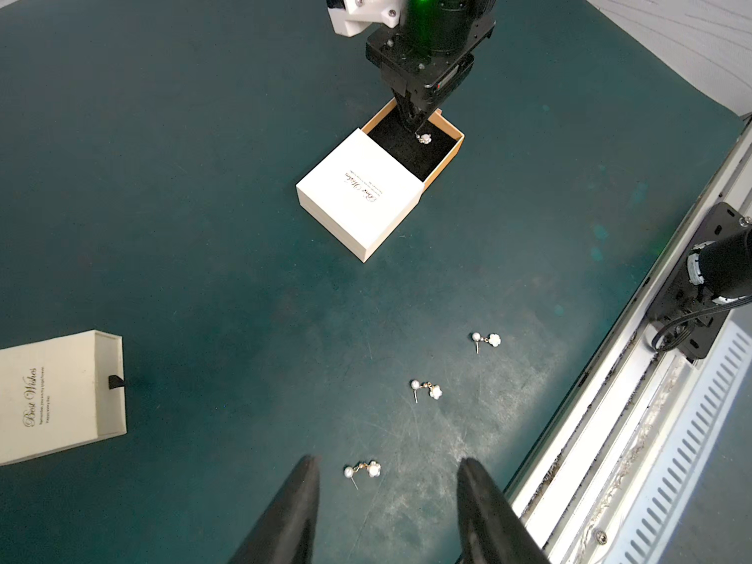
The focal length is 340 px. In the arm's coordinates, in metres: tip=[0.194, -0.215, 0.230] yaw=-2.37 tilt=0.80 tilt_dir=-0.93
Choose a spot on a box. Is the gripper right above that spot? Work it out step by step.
Box: at (48, 403)
Going straight down, the gripper lands at: (357, 429)
Offset right in the picture ≈ -0.231 m
Offset up in the picture ≈ 0.022 m
Picture right, in the arm's axes = (cos(yaw), sin(yaw)) = (cos(-2.37), sin(-2.37)) = (-0.717, -0.697)
Picture up, in the arm's axes = (-sin(yaw), cos(yaw)) = (0.697, -0.717)
Move = offset right · picture right + offset up · picture up = -0.231 · (-0.717, -0.697) + 0.022 · (0.697, -0.717) = (0.181, 0.145) m
New position = tip + move = (0.194, -0.215) + (0.181, 0.145) = (0.375, -0.070) m
Length of the move = √(0.181² + 0.145²) = 0.232 m
Lined up (within 0.02 m)? 0.232 ≥ 0.02, so no
